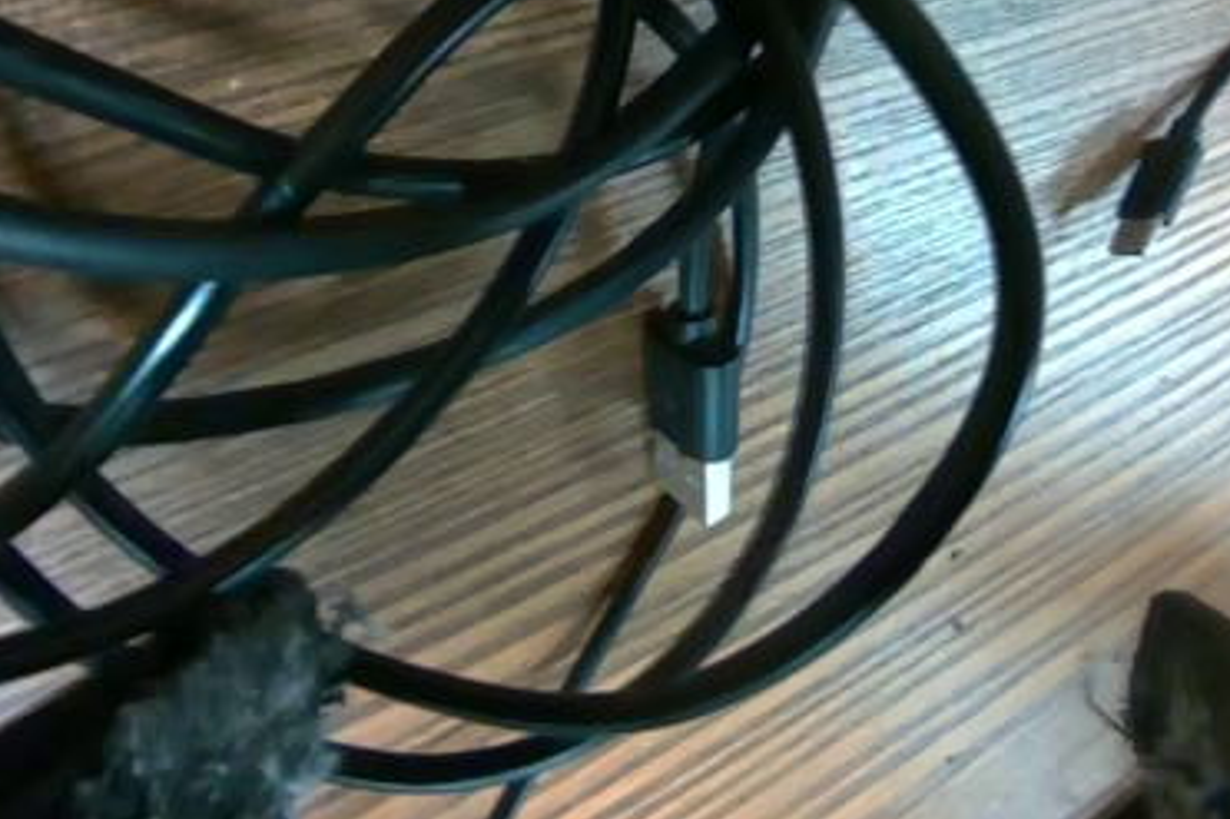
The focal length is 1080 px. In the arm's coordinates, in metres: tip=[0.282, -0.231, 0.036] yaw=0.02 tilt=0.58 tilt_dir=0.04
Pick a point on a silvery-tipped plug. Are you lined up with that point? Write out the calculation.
Silvery-tipped plug: pixel (697, 426)
Going straight down, the gripper lands at: (512, 377)
Offset right in the picture ≈ 0.021 m
Offset up in the picture ≈ -0.008 m
Picture right, in the arm's axes = (cos(yaw), sin(yaw)) = (cos(0.02), sin(0.02)) = (1.000, 0.020)
Picture up, in the arm's axes = (-sin(yaw), cos(yaw)) = (-0.020, 1.000)
Move = offset right × picture right + offset up × picture up = 0.021 × (1.000, 0.020) + (-0.008) × (-0.020, 1.000) = (0.021, -0.008) m
Goal = tip + move = (0.282, -0.231) + (0.021, -0.008) = (0.303, -0.239) m
Length of the move = √(0.021² + (-0.008)²) = 0.022 m
Lined up (within 0.02 m)? 0.022 ≥ 0.02, so no
